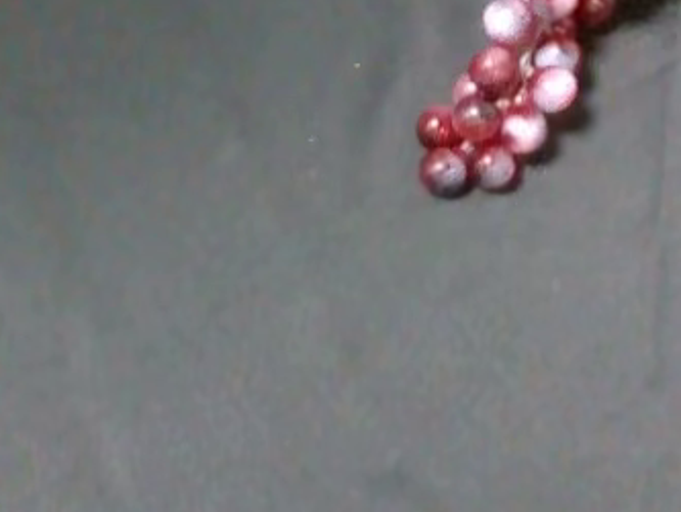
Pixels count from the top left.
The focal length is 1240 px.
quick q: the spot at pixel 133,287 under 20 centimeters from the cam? no
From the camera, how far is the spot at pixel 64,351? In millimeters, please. 471
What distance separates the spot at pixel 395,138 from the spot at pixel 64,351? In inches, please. 6.1
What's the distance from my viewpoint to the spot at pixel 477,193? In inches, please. 19.4
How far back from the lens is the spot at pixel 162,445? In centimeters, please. 46.0
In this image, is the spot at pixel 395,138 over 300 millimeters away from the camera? yes
